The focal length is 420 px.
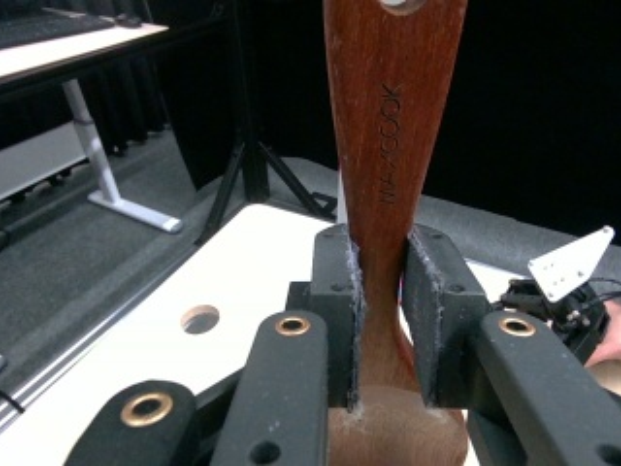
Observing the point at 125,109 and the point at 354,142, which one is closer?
the point at 354,142

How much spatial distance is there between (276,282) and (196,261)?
130mm

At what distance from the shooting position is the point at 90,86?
218.8cm

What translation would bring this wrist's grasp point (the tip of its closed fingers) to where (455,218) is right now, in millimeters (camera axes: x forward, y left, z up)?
(1516, -556, 65)

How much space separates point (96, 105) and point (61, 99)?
1.397 ft

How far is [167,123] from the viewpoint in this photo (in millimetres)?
2634

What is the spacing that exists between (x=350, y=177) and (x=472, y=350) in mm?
41

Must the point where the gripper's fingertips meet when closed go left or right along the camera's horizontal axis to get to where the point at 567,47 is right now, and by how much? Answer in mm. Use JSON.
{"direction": "right", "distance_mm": 691}

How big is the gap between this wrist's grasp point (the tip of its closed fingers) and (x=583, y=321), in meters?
0.37

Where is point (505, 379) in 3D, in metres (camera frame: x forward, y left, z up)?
(0.059, -0.028, -0.021)

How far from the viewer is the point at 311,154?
5.911 ft

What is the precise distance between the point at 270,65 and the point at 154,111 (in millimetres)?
1205

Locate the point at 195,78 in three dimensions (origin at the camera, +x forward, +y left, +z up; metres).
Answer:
(1.519, 0.404, 0.545)

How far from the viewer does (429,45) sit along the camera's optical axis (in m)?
0.07

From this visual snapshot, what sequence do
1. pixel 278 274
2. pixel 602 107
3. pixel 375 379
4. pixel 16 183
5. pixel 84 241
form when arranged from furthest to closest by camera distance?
pixel 84 241, pixel 16 183, pixel 602 107, pixel 278 274, pixel 375 379

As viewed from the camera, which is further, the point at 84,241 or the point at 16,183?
the point at 84,241

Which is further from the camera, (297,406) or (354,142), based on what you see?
(354,142)

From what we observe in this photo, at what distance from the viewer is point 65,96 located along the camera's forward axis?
1.85 m

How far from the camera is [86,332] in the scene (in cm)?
142.5

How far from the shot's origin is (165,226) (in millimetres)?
1798

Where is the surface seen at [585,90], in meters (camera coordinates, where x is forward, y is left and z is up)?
(1.146, -0.789, 0.410)

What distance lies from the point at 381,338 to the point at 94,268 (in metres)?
1.77

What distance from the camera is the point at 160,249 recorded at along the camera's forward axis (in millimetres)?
1748

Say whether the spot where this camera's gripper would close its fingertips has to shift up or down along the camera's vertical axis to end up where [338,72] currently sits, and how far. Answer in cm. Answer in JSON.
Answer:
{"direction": "up", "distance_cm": 3.7}

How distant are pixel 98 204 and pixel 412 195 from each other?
215.1 cm

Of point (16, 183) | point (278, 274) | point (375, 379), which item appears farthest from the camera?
point (16, 183)

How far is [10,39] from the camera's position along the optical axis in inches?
47.35
